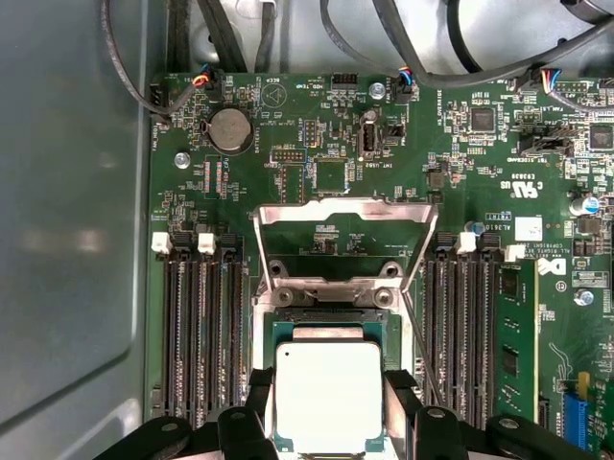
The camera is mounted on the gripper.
<question>please estimate depth for the point at <312, 299>
Roughly is fine.</question>
<answer>166 mm</answer>
<question>The point at <546, 396> is how far from the camera? Roughly is fine.</question>
<answer>181 mm</answer>
<question>Let me check the distance from the green memory module at <513, 335> to the grey case wall at <67, 240>. Roughly is fine.</question>
<answer>179 mm</answer>
<question>Given the green memory module at <513, 335> and the point at <289, 64>, return the one farther from the camera.</question>
<answer>The point at <289, 64></answer>
<question>From the camera, how far is the point at <229, 207>? Roughly is fine.</question>
<answer>185 mm</answer>
<question>Where along the depth axis is the point at <106, 75>, counting from the camera? Roughly is fine.</question>
<answer>148 mm</answer>
<question>What depth would a depth sensor at the camera report for the grey case wall at <67, 240>? Roughly is fine.</question>
<answer>128 mm</answer>
<question>What is the depth value of the point at <428, 204>? Roughly is fine.</question>
<answer>122 mm</answer>
